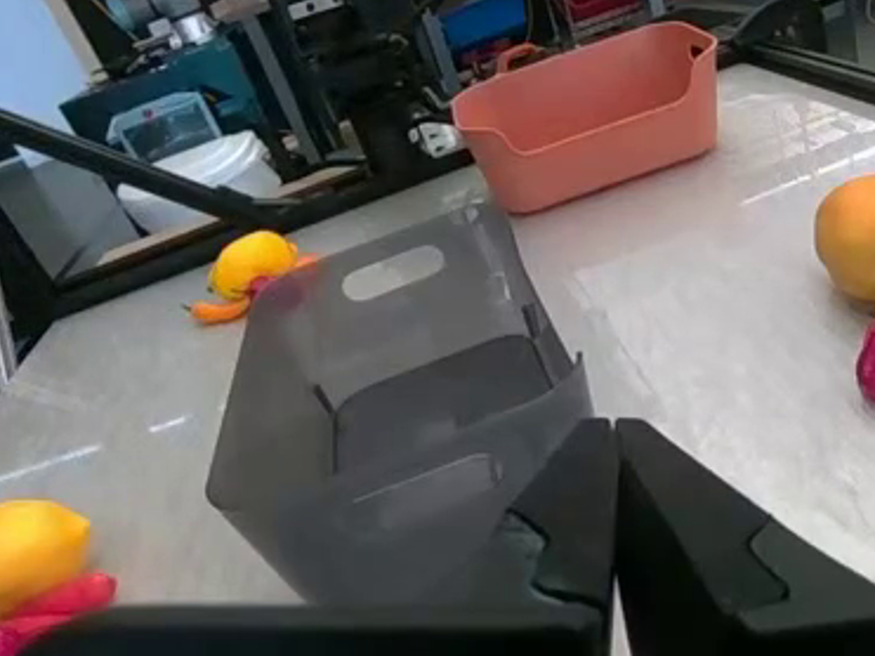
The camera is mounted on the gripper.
Where should a robot be, left or right of the round yellow-orange toy fruit at pixel (10, 553), to push it away from the side edge of the picture it's nearest?
Answer: left
Suppose you stand behind the camera facing the same way. Which shoulder, right or left, is the round yellow-orange toy fruit at pixel (10, 553) closer to?
Answer: left
